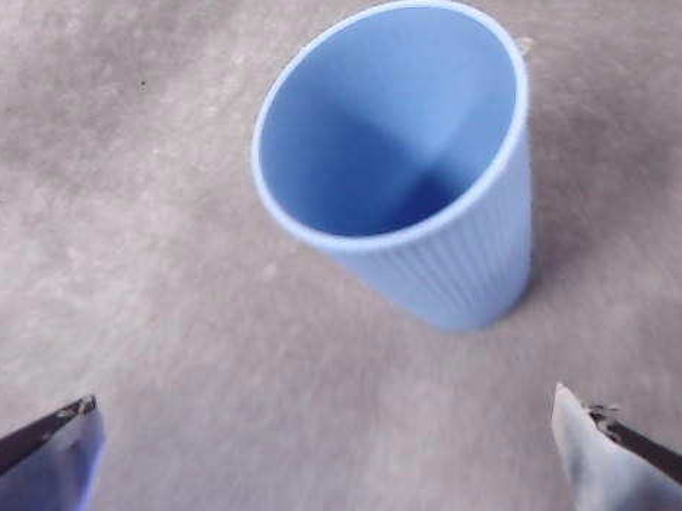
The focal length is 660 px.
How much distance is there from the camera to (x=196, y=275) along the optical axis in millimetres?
327

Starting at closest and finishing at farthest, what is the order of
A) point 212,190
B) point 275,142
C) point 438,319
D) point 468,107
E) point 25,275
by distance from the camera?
point 275,142 → point 468,107 → point 438,319 → point 212,190 → point 25,275

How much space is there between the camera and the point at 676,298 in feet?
0.773

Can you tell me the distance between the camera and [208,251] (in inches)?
13.00

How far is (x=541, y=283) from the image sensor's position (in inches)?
10.11

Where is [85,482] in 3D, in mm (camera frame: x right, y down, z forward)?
(-47, 42, 119)

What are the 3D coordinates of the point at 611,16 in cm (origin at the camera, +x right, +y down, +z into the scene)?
(11.7, -10.4, 29.4)

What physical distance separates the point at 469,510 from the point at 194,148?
0.236 metres

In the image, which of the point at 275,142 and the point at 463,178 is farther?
the point at 463,178

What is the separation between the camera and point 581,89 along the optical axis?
0.285 metres

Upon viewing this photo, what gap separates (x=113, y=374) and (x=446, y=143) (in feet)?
0.643

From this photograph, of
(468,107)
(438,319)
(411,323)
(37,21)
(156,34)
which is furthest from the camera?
(37,21)

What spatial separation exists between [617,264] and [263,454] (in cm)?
15.9

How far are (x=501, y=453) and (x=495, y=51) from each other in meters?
0.138

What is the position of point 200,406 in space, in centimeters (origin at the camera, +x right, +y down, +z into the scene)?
(-6.3, 6.8, 29.4)

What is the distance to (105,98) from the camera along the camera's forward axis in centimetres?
41.1

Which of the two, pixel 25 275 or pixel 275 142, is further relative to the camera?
pixel 25 275

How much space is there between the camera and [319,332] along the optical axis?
0.287 m

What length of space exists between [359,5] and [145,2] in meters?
0.160

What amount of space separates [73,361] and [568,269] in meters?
0.242

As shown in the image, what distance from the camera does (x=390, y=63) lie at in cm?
21.8

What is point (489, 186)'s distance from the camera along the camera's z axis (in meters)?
0.166

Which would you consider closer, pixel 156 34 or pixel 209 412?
pixel 209 412
